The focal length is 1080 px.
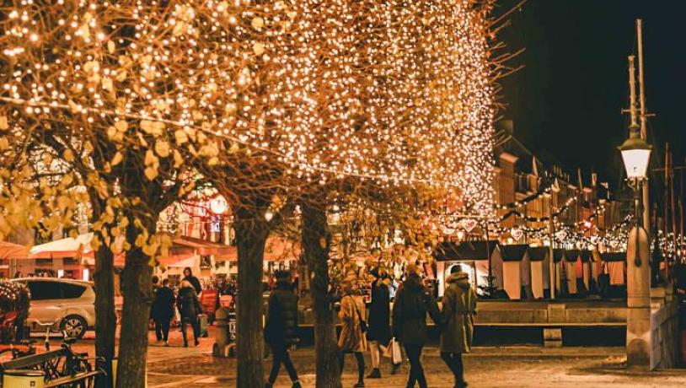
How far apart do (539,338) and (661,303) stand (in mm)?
2889

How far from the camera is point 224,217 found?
15820 millimetres

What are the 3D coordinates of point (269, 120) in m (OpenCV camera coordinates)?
(-0.81, -0.81, 11.88)

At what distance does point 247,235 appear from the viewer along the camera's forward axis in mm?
13891

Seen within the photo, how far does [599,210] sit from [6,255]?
30523mm

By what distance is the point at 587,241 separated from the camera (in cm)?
7744

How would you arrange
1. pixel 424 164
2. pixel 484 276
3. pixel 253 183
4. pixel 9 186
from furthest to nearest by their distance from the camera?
1. pixel 484 276
2. pixel 424 164
3. pixel 253 183
4. pixel 9 186

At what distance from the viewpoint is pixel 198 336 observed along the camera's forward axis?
27641mm

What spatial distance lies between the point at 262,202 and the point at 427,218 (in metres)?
2.93

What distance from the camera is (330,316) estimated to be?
15.2m

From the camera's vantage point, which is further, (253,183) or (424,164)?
(424,164)

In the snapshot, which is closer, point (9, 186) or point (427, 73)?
point (9, 186)

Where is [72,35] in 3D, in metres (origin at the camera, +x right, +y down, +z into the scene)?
(-2.23, -1.30, 8.89)

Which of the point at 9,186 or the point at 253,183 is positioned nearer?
the point at 9,186

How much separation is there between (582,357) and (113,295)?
10.6 metres

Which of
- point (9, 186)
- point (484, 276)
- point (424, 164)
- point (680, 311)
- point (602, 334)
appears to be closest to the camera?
point (9, 186)

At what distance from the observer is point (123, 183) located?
1166cm

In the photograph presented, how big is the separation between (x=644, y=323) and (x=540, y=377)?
2132mm

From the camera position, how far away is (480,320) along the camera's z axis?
25.2 m

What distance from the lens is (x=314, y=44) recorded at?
13.0 meters

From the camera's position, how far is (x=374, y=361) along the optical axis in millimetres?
18406

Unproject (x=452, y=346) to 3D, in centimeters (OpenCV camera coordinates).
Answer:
(159, 221, 1570)

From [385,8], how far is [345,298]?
5.04 meters
